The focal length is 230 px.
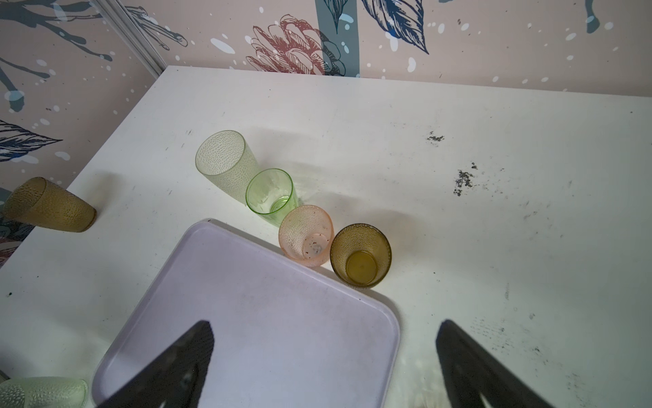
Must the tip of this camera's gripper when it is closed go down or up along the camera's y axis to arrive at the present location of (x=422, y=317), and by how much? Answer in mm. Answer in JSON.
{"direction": "down", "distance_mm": 95}

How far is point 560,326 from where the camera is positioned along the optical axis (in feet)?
0.90

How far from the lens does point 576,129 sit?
0.38m

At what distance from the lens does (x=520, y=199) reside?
0.35 metres

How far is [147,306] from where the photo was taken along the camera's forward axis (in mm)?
372

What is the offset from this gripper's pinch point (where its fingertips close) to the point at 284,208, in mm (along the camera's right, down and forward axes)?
(-57, -39, 232)

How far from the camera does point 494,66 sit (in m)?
0.44

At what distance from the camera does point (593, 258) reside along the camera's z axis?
0.30 m

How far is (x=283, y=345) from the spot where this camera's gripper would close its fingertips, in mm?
265

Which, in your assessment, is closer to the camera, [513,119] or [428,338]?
[428,338]

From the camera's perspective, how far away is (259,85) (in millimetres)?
577

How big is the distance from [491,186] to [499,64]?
24.1 centimetres

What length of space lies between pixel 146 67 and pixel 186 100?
25.2 centimetres

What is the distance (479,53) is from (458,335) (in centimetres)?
52.2

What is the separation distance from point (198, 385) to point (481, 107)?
539mm

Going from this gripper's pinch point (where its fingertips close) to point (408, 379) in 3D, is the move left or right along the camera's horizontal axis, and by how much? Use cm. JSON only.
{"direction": "right", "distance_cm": 10.2}

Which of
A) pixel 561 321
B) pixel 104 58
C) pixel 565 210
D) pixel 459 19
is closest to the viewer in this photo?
pixel 561 321

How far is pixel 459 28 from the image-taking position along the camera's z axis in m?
0.41

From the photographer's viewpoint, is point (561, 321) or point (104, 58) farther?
point (104, 58)

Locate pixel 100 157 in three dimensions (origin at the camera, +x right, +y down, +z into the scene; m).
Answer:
(-0.553, -0.097, 0.561)

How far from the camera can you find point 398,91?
1.592 feet

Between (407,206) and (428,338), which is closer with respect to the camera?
(428,338)

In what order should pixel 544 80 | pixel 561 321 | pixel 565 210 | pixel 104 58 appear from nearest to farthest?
1. pixel 561 321
2. pixel 565 210
3. pixel 544 80
4. pixel 104 58

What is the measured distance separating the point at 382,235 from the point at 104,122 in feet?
2.64

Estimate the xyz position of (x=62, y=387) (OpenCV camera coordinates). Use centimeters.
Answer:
(-35.6, 23.7, 31.0)

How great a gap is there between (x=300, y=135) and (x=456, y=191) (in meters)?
0.31

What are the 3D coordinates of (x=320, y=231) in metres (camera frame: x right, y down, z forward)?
(-0.007, 0.046, 0.368)
